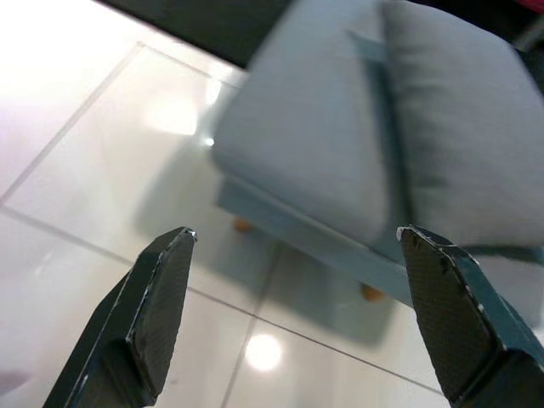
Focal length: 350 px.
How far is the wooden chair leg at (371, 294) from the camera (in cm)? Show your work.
Actual size: about 5.4 cm
Edge pixels: (361, 290), (380, 299)
Size in pixels = sqrt((380 - 361)^2 + (299 - 290)^2) = 21 px
Depth = focal length * actual size / size in pixels = 350 * 5.4 / 21 = 90.0 cm
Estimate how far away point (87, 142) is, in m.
0.88
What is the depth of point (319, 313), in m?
0.83
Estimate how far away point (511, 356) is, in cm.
6.4
